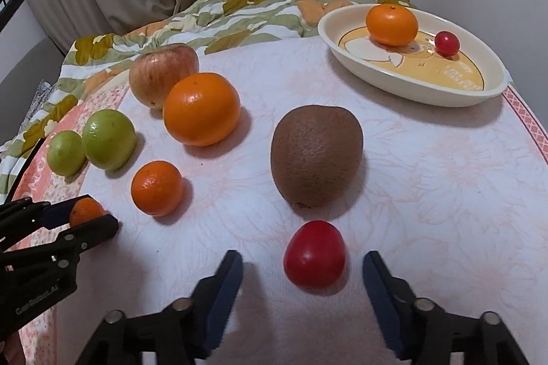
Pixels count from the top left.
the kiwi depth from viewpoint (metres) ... 0.12
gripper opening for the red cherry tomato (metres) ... 0.03
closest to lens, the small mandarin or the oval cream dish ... small mandarin
